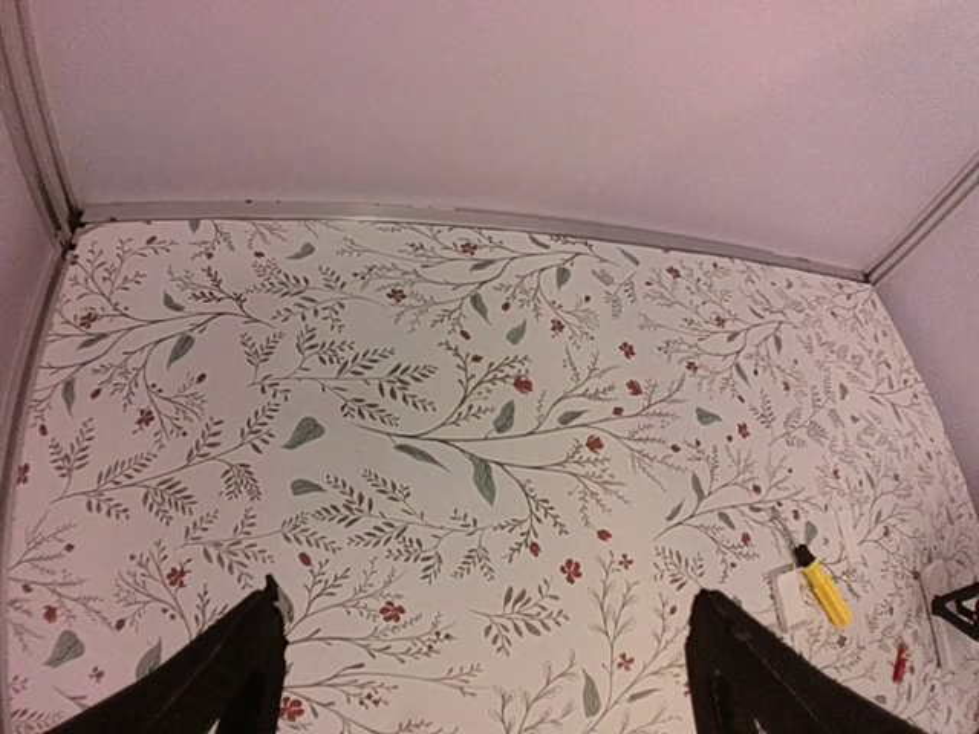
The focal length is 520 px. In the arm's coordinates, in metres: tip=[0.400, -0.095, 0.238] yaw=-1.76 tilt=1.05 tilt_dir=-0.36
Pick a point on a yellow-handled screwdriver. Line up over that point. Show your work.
Yellow-handled screwdriver: pixel (823, 587)
Where the gripper would land: (375, 645)
Gap right in the image ≈ 0.381 m
Gap up in the image ≈ 0.024 m
Image right, in the arm's axes = (cos(yaw), sin(yaw)) = (cos(-1.76), sin(-1.76)) = (-0.188, -0.982)
Image up, in the arm's axes = (-sin(yaw), cos(yaw)) = (0.982, -0.188)
Move = gap right × image right + gap up × image up = 0.381 × (-0.188, -0.982) + 0.024 × (0.982, -0.188) = (-0.048, -0.379) m
Target = tip + move = (0.400, -0.095) + (-0.048, -0.379) = (0.352, -0.474) m
Distance to move = √((-0.048)² + (-0.379)²) = 0.382 m
Lined up before the move (within 0.02 m)? 0.382 ≥ 0.02, so no
